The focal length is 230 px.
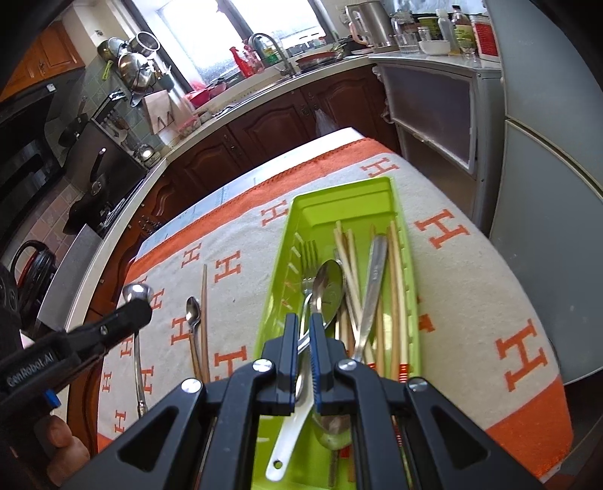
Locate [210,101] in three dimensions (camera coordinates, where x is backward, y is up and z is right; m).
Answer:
(-1.166, 1.040, -0.604)

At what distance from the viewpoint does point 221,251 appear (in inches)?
13.70

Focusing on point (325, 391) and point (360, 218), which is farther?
point (360, 218)

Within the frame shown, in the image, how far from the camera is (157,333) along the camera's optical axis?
29.9cm

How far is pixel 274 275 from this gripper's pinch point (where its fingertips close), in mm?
80

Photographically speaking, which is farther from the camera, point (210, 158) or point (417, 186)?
point (210, 158)

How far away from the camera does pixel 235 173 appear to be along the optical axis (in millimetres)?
1046

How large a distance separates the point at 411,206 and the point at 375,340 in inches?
6.43

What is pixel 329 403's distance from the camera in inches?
2.58

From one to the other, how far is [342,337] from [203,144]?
1070 mm

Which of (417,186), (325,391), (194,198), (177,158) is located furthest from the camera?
(194,198)

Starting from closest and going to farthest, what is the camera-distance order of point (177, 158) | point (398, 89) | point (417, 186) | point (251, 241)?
point (417, 186), point (251, 241), point (398, 89), point (177, 158)

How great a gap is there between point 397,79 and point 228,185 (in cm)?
77.1

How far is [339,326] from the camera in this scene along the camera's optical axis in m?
0.190

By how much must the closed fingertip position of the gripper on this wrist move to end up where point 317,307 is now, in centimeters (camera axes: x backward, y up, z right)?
(-7.1, -0.5, 1.2)

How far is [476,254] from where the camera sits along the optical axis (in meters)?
0.176

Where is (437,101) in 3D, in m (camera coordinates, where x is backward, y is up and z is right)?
(-0.494, 0.492, 0.420)

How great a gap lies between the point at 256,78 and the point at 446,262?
1.538m

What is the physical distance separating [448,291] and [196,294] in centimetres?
31.5

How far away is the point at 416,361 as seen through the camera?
116mm

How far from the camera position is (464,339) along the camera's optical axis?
14.2cm

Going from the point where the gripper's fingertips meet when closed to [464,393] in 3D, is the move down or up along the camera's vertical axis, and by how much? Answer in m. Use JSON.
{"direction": "down", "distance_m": 0.062}

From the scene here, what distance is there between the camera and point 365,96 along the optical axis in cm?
83.8

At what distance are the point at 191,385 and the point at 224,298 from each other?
22.5cm

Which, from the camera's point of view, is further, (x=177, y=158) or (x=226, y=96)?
(x=226, y=96)

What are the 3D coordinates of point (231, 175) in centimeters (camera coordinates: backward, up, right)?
(-104.7, 42.0, -35.1)

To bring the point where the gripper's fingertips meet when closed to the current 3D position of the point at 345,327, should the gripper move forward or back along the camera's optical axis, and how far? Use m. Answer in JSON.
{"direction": "forward", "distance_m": 0.057}
